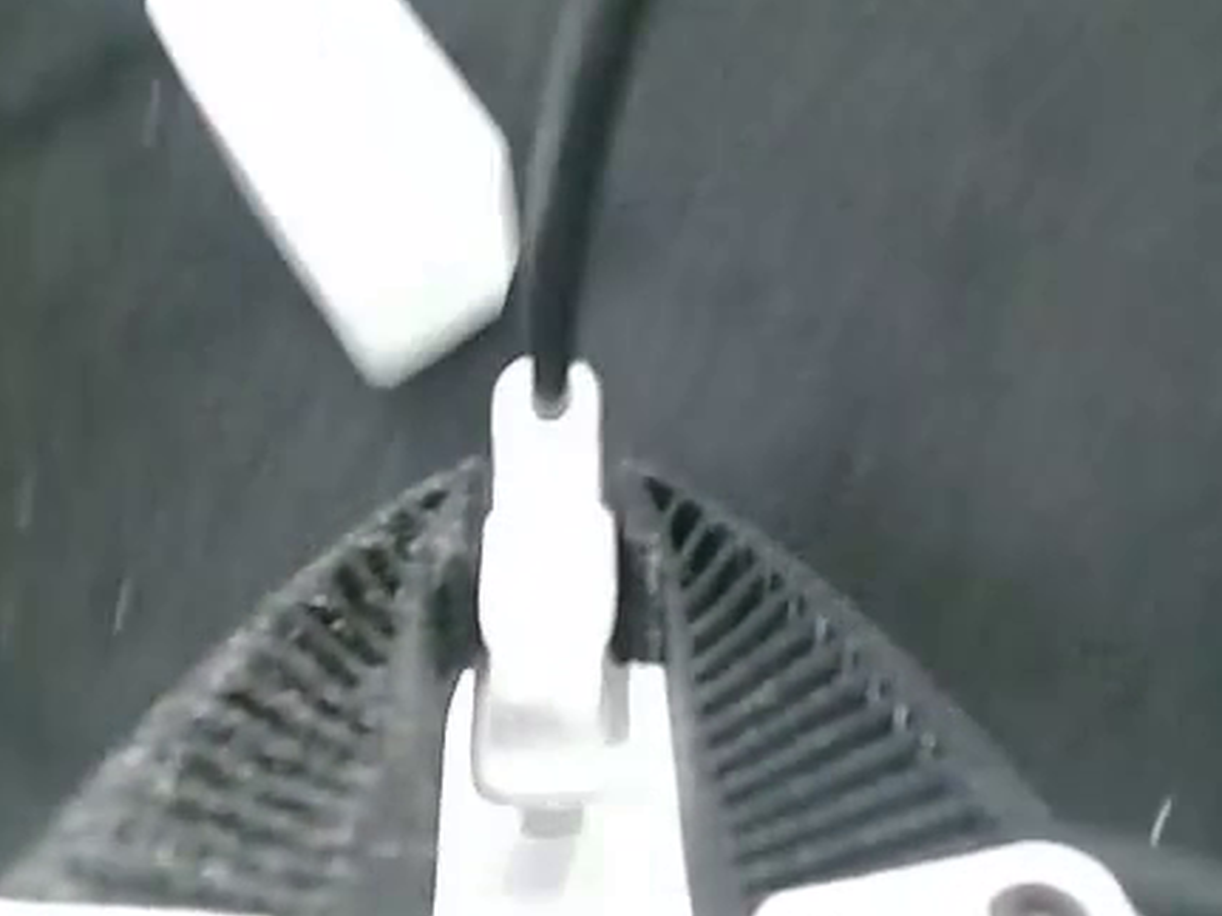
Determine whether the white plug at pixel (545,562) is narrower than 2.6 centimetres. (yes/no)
yes
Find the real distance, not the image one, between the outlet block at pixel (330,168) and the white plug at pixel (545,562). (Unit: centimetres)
5.2 centimetres
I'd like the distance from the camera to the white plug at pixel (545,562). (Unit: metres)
0.119 metres
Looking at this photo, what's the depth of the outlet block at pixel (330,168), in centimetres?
14.2 centimetres
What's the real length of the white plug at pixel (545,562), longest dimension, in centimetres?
3.6 centimetres
